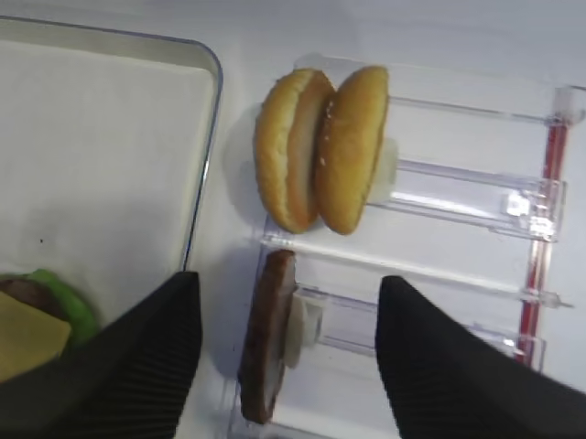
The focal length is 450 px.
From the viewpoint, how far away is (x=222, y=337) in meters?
0.318

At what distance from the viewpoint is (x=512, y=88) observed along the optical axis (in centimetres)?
29.9

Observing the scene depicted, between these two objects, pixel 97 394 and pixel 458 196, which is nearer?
pixel 97 394

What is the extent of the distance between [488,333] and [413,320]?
0.741 ft

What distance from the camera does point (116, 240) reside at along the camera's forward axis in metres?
0.340

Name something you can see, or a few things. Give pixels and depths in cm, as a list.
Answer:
- bun halves [320,149]: 23.5 cm

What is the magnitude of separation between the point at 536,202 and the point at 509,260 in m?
0.041

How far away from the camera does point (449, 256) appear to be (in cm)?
29.6

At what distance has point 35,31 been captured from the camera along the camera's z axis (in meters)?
0.361

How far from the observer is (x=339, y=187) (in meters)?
0.229

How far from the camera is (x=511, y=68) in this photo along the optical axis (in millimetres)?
301

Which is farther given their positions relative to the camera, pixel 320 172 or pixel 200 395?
pixel 200 395

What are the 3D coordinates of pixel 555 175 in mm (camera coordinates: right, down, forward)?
(167, -20, 289)

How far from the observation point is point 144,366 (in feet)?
0.261

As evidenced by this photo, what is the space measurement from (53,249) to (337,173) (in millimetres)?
248

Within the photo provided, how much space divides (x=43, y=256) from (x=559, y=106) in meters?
0.387

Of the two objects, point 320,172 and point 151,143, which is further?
point 151,143

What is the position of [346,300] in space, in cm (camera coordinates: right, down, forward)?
(3.5, 6.5, 30.5)
